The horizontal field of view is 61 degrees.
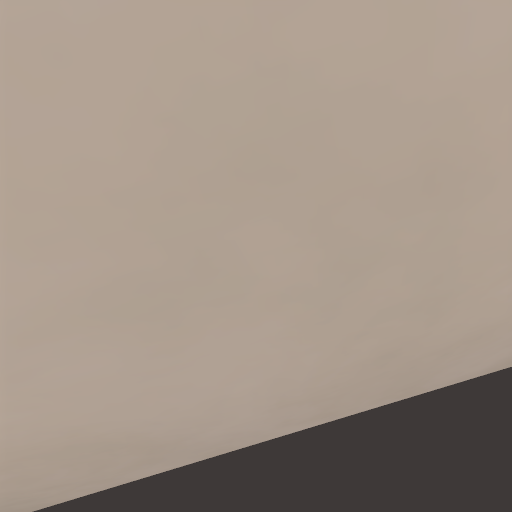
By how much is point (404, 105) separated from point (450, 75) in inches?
0.56

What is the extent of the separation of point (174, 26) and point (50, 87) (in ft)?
0.103

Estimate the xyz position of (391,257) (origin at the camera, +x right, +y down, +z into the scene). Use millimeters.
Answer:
(64, 1, 207)

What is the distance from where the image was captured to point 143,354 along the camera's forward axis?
23.1 centimetres

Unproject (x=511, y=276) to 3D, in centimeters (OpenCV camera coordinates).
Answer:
(15.6, 1.3, 26.6)

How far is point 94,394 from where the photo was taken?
26.1 cm

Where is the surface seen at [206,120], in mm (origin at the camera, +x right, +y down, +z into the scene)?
(-13, -36, 116)

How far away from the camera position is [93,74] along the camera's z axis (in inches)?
3.88

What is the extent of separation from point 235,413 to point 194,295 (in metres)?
0.221

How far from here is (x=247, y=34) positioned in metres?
0.099

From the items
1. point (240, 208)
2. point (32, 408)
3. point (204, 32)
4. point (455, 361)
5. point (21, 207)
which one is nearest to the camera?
point (204, 32)

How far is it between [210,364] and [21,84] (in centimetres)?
20.1

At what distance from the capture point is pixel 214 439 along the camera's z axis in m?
0.444

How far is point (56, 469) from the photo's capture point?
390mm

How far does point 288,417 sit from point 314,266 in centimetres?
29.3

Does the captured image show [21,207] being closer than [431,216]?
Yes

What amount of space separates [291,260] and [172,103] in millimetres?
95

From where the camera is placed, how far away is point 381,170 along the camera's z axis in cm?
15.2

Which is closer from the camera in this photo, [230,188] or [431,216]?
[230,188]

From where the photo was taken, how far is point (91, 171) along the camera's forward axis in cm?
12.1

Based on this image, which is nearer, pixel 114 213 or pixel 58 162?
pixel 58 162

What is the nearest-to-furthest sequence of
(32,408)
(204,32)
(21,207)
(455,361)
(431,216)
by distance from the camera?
1. (204,32)
2. (21,207)
3. (431,216)
4. (32,408)
5. (455,361)

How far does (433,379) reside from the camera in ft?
1.507
